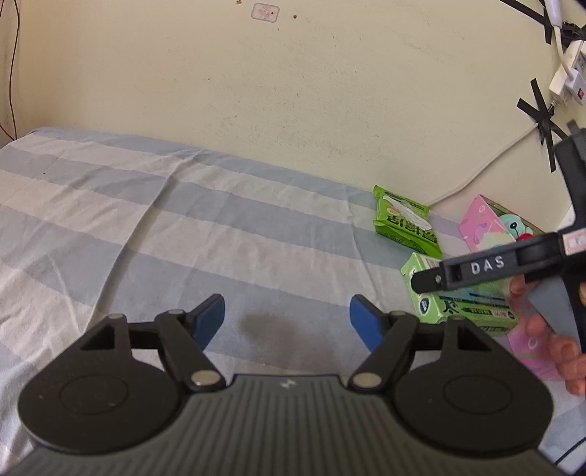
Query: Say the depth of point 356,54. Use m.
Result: approximately 0.292 metres
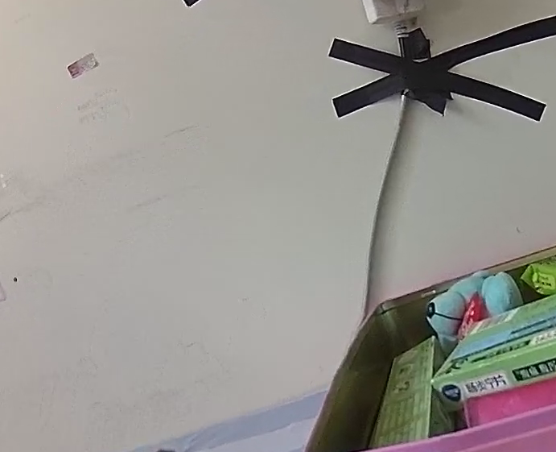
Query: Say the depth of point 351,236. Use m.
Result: approximately 0.560 metres
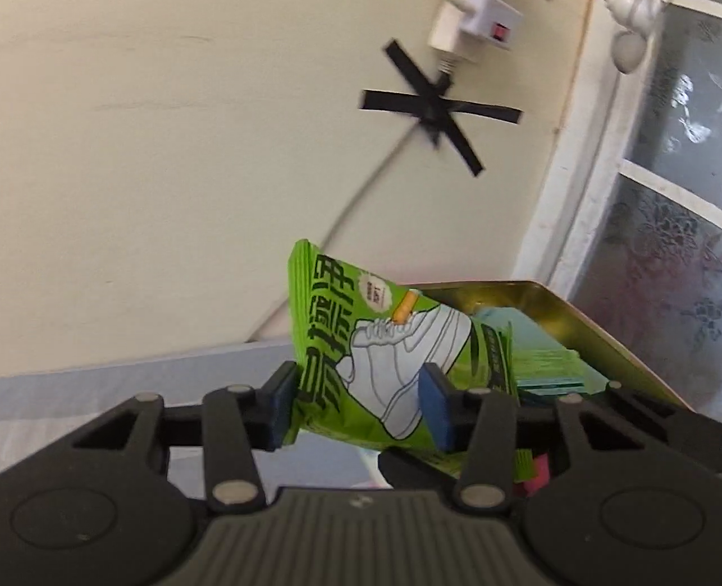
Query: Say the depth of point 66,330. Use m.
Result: approximately 0.307 metres
